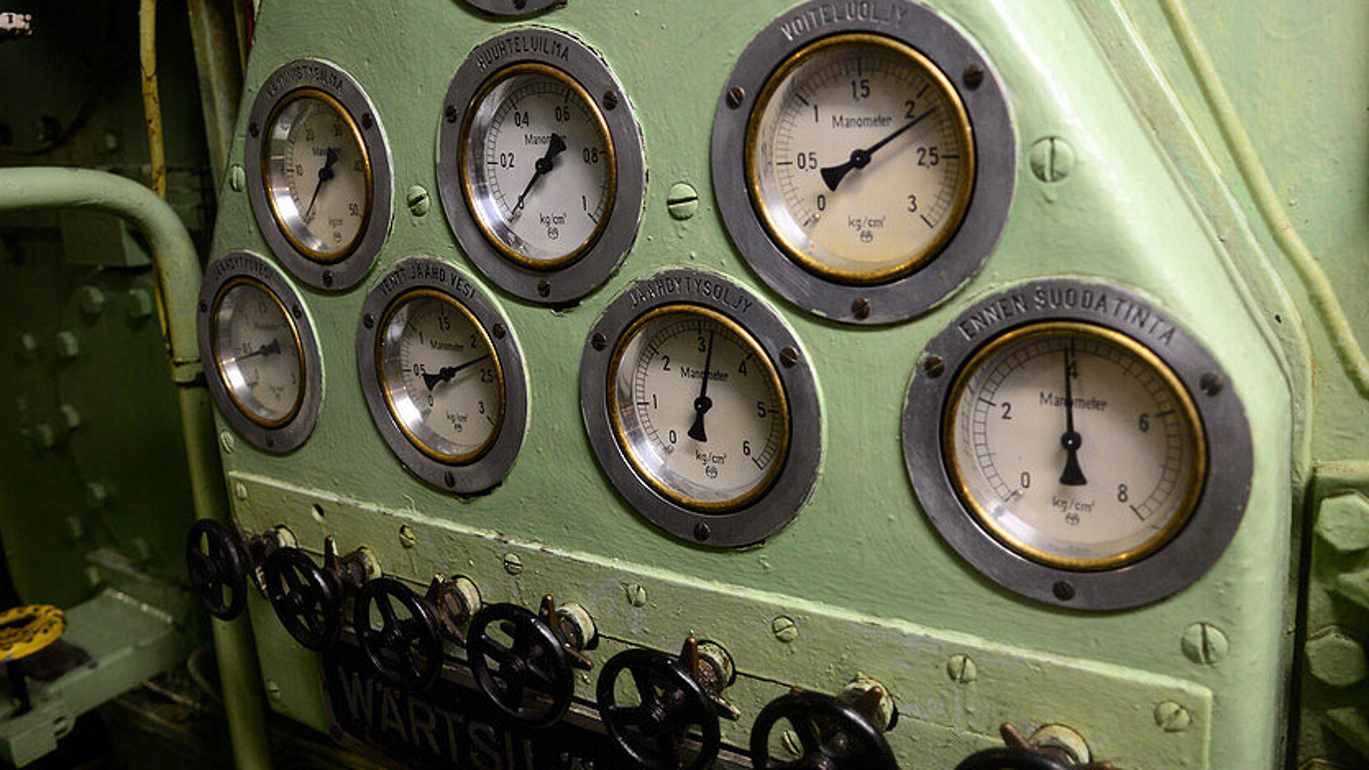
<question>Work out how much farther the point at [155, 562] lies from the camera than the gauge needle @ [1071, 432] does. I need it in millimeters. No need to be exact. Answer in a sentence.</question>
<answer>The range offset of the point at [155, 562] beyond the gauge needle @ [1071, 432] is 474 mm.</answer>
<question>ok so the yellow handwheel @ [5, 644] and the metal gauge ring @ [1077, 445], which one is further away from the camera in this shot
Answer in a sentence.</question>
<answer>Comparing how far the yellow handwheel @ [5, 644] and the metal gauge ring @ [1077, 445] are from the camera, the farther is the yellow handwheel.</answer>
<question>Tell me the distance between the yellow handwheel @ [5, 644] and the gauge needle @ [1071, 432]. I need it in millimeters. No need to be exact. Answer in a sentence.</question>
<answer>In the real scene, the yellow handwheel @ [5, 644] and the gauge needle @ [1071, 432] are separated by 679 mm, point to point.</answer>
